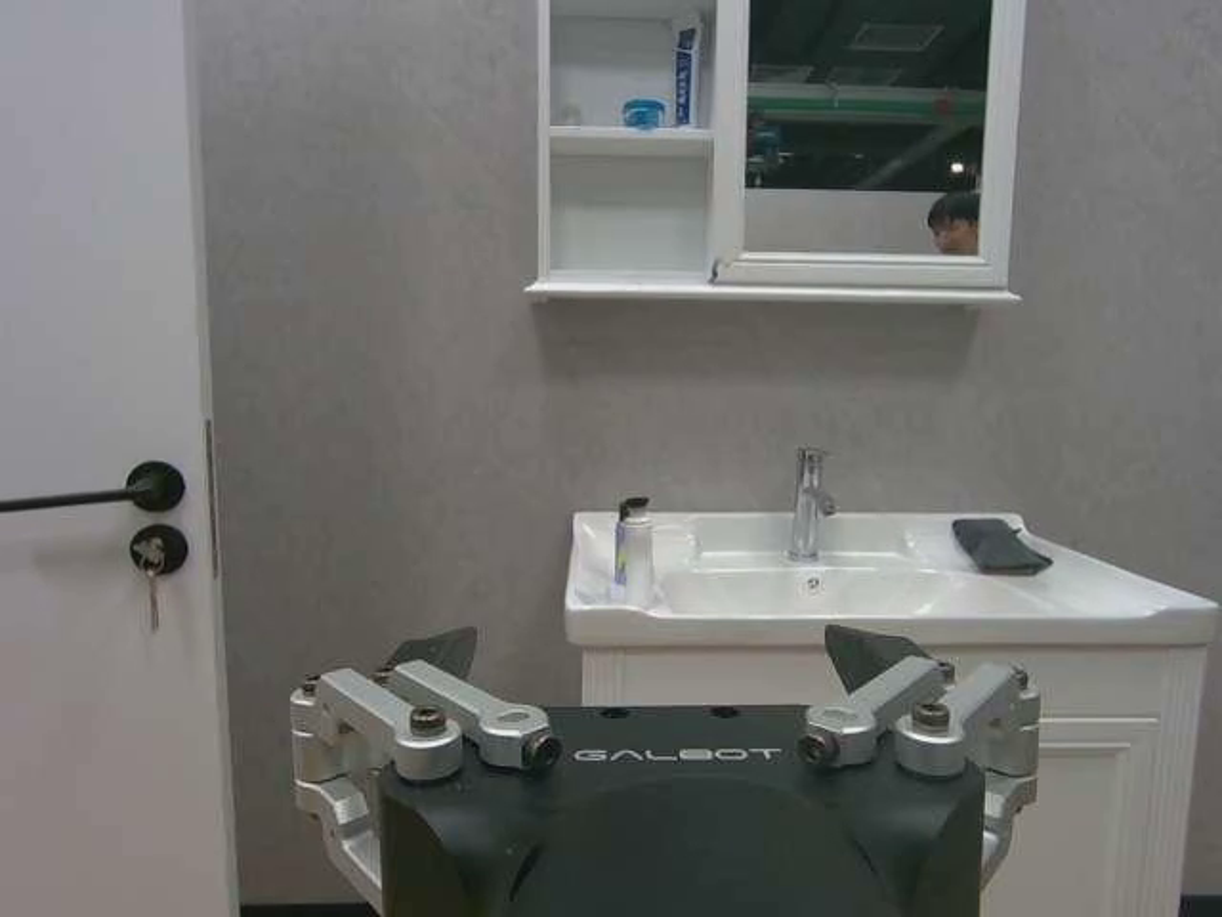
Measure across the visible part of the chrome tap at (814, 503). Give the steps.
Physical size ≈ 19.0 cm
Edges: (809, 560), (819, 449)
Size in pixels = √((819 − 809)² + (560 − 449)²) = 111 px
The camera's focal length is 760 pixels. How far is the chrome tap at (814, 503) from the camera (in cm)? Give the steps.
Depth = focal length × physical size ÷ size in pixels = 760 × 19.0 ÷ 111 = 130.1 cm
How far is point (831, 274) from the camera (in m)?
1.168
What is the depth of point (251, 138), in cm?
126.5
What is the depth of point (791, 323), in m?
1.302
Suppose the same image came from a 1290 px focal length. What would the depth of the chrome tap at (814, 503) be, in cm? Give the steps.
Depth = focal length × physical size ÷ size in pixels = 1290 × 19.0 ÷ 111 = 220.8 cm
